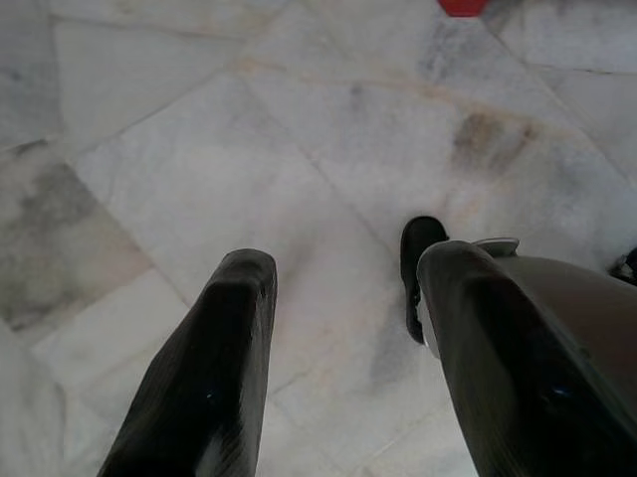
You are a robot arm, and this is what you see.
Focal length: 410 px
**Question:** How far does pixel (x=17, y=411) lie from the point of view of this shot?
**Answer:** approx. 0.769 m

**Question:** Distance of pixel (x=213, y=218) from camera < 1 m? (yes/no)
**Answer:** yes

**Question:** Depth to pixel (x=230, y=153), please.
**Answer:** approx. 0.657 m

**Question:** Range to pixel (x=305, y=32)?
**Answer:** approx. 0.623 m

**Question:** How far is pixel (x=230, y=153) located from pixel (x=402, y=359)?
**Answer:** approx. 0.436 m

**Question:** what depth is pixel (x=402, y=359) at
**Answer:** approx. 0.652 m

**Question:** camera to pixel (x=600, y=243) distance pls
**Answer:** approx. 0.601 m

